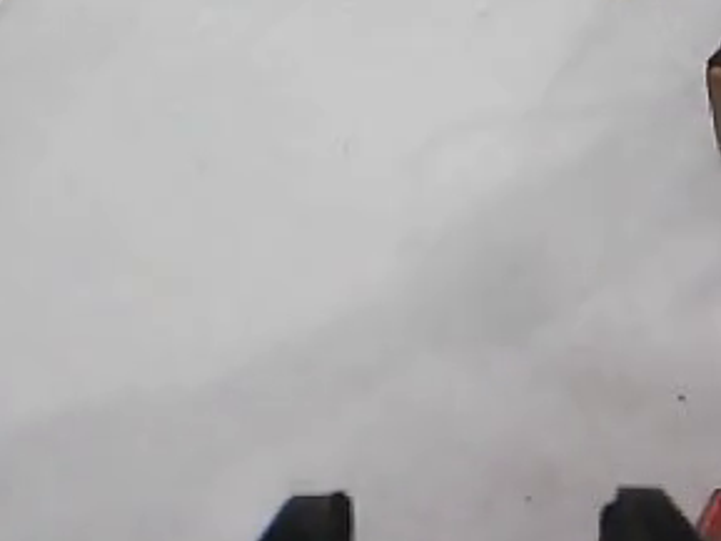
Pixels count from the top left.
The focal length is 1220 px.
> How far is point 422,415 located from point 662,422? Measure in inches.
3.7
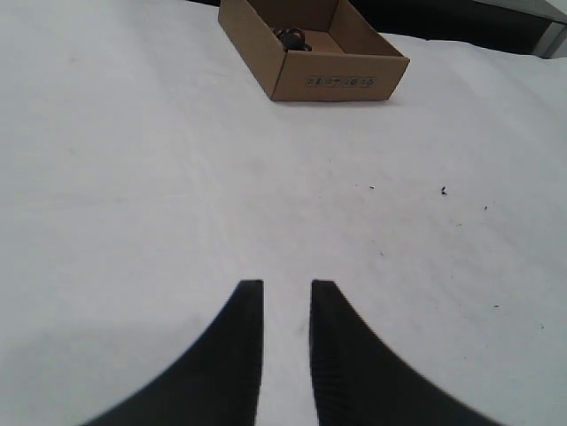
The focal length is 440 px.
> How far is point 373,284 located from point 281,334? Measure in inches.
3.1
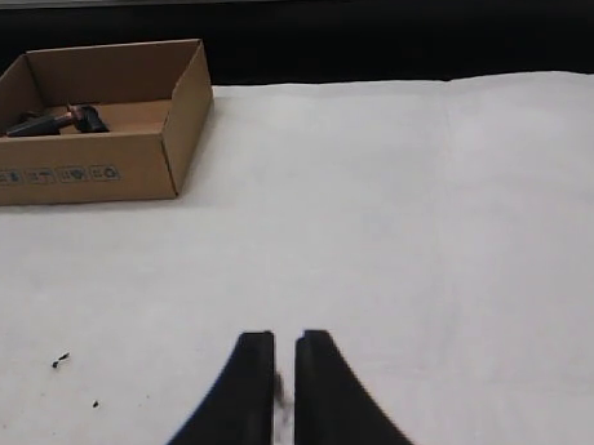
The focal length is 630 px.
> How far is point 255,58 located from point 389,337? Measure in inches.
13.0
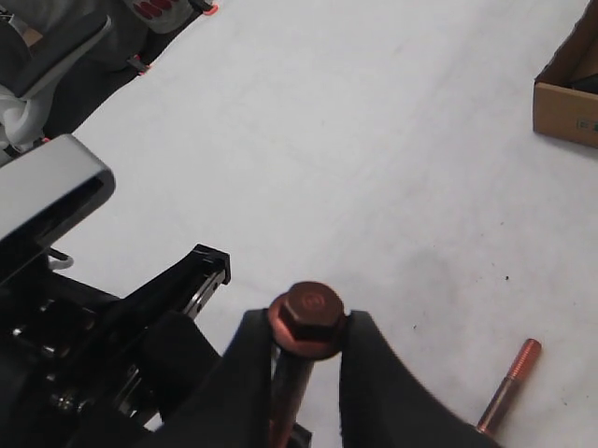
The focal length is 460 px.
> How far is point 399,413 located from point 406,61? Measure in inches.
15.8
